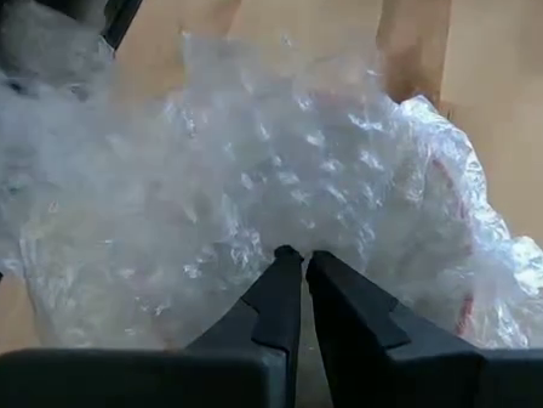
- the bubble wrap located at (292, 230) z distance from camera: 13.5 centimeters
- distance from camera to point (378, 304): 7.3 centimeters
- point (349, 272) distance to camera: 9.0 centimeters
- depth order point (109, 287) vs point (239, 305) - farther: point (109, 287)
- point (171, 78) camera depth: 16.5 centimeters
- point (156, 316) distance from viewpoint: 12.9 centimeters
